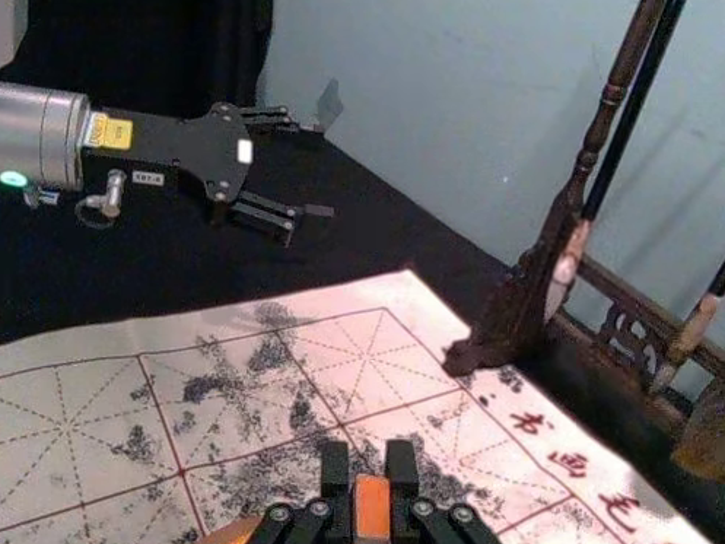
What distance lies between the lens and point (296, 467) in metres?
0.316

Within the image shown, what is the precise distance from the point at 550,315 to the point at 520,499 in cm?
11.8

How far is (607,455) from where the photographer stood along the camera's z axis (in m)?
0.361

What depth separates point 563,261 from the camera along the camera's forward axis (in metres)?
0.355

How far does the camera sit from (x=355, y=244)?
0.550 meters

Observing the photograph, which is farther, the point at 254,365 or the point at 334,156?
the point at 334,156

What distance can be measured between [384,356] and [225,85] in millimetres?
658

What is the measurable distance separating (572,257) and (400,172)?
14.00 inches

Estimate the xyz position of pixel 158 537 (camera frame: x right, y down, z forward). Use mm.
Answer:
(-97, 126, 267)

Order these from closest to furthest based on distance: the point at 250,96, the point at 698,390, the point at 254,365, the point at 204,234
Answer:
the point at 254,365, the point at 698,390, the point at 204,234, the point at 250,96

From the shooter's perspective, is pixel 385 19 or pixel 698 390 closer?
pixel 698 390

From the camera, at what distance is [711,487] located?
0.351 m

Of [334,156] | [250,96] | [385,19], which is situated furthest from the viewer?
[250,96]

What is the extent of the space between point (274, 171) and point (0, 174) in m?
0.383

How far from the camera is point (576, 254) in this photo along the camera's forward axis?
351 millimetres

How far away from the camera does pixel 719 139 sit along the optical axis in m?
0.396

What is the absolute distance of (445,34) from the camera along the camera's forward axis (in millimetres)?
593

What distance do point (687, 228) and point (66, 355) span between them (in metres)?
0.436

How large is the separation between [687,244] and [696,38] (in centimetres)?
14.2

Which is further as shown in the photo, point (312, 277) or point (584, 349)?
point (312, 277)

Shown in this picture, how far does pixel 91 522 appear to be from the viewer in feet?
0.873

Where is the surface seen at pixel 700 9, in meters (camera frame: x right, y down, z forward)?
(0.229, -0.178, 0.395)

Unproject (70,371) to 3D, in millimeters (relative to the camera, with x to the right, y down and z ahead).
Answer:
(-179, 61, 344)
